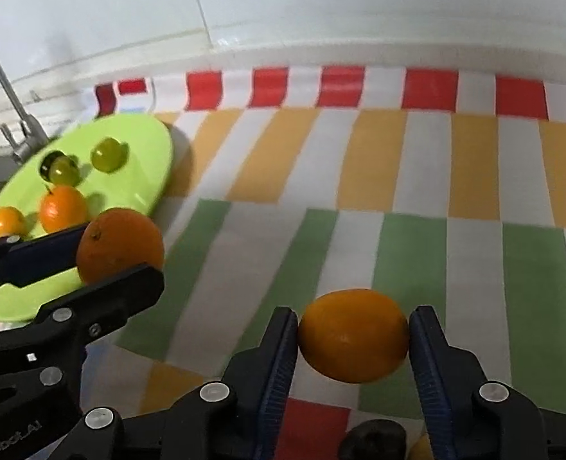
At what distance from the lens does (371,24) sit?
28.8 centimetres

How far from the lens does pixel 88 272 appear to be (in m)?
0.145

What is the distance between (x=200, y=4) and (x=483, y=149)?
276 millimetres

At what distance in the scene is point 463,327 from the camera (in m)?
0.168

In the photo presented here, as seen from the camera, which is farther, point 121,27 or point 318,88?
point 121,27

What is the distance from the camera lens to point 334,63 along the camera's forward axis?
311 mm

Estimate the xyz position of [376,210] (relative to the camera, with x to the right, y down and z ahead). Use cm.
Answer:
(5.4, -1.1, 22.7)

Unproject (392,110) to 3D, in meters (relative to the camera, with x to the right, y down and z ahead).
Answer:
(0.083, -0.093, 0.288)

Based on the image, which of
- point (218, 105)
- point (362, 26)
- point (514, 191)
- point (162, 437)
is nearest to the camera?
point (162, 437)

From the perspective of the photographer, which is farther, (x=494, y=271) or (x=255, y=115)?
(x=255, y=115)

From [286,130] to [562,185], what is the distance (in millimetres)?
204

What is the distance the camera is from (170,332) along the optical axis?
20.6cm

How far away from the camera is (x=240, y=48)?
0.332 meters

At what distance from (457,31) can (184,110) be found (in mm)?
257

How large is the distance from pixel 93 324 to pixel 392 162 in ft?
0.663

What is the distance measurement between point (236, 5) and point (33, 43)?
1.024ft

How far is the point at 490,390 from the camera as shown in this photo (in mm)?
71

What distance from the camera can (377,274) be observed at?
0.654 feet

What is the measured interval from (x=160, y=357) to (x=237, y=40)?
279mm

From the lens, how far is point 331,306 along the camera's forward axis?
4.57 inches

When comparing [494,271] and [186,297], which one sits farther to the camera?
[186,297]

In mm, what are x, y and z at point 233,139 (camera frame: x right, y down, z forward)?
(-41, -71, 309)

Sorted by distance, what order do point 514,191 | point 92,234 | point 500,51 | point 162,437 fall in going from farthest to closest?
point 500,51, point 514,191, point 92,234, point 162,437
